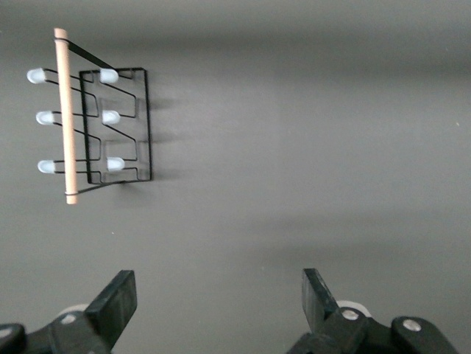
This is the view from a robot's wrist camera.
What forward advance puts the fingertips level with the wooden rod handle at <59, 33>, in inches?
10.2 in.
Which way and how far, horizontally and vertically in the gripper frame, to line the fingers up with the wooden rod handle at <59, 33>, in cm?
24.3 cm to the left and 24.8 cm up.
